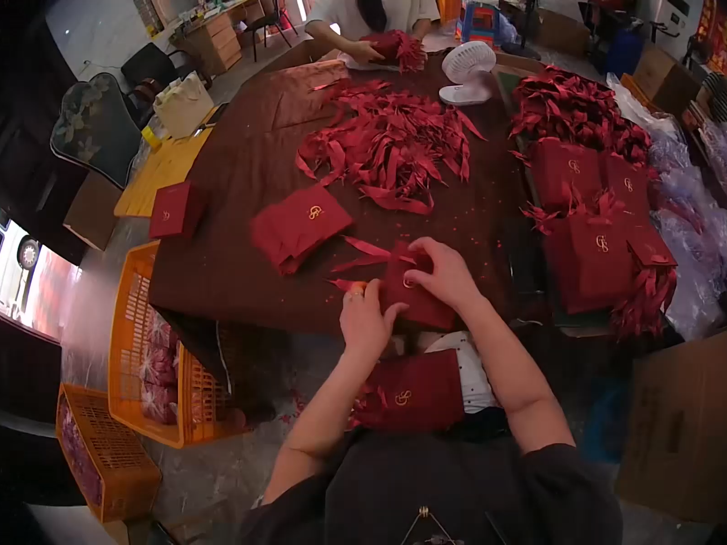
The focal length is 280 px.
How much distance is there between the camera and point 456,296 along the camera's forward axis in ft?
1.341

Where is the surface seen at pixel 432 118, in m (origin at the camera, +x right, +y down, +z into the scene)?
(0.162, -0.381, 0.598)

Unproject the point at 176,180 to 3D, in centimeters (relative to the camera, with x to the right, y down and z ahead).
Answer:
(-63.0, -30.3, 73.9)

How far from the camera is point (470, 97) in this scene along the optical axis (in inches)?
24.99

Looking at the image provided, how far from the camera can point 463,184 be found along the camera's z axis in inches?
21.94

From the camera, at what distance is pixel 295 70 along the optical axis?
2.837 feet

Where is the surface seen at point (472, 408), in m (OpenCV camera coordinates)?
(0.209, 0.267, 0.469)

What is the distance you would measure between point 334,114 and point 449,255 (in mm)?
549

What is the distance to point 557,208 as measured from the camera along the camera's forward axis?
1.468 feet

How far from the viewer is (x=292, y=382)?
0.971m

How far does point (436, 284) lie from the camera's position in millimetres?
428

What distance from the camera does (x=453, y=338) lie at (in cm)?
51.0

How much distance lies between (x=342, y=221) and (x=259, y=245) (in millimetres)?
186

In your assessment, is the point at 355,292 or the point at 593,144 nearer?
the point at 355,292

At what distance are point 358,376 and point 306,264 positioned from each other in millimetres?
240

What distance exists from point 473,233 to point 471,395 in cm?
32.0

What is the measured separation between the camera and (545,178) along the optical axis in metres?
0.463

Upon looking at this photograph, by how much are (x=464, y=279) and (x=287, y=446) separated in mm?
394

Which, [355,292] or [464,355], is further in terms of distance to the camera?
[464,355]

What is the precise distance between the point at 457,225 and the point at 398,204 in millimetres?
125
